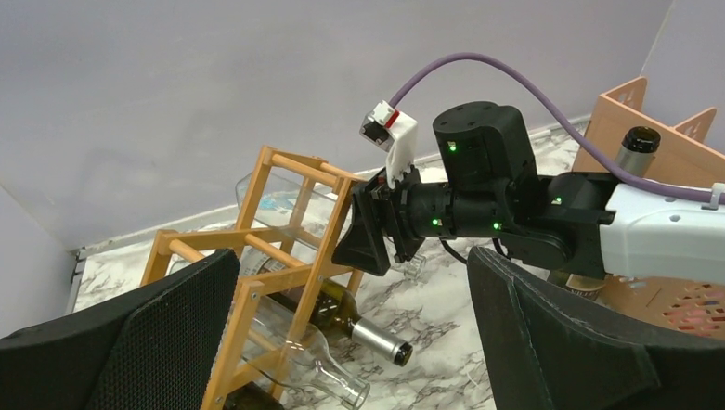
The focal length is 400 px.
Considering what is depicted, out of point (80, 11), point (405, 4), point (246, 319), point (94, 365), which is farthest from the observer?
point (405, 4)

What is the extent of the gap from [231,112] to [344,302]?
1.186ft

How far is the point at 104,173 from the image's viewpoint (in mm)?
657

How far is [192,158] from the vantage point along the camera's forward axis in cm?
68.5

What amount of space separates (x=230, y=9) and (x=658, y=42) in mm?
823

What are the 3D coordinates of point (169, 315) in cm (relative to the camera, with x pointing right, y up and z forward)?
(-4.6, -2.7, 9.7)

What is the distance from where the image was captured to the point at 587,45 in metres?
0.756

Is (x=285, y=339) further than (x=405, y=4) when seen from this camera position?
No

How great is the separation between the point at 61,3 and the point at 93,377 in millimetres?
592

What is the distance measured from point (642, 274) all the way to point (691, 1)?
0.724 meters

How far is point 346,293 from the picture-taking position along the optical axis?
1.661 ft

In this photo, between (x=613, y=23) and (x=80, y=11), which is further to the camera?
(x=613, y=23)

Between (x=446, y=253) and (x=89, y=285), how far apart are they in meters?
0.586

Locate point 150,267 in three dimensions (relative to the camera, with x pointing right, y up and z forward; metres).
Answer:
(-0.212, -0.063, 0.405)

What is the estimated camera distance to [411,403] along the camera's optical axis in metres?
0.493

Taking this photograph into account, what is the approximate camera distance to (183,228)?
0.746 meters

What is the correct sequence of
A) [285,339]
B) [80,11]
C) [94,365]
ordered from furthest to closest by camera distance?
[80,11], [285,339], [94,365]

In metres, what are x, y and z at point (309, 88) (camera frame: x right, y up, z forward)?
(-0.086, 0.190, 0.657)

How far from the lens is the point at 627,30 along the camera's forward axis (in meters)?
0.759

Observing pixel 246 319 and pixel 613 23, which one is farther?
pixel 613 23

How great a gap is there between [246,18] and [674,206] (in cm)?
53.9

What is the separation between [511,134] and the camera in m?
0.311

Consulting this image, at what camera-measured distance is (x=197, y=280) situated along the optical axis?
113mm
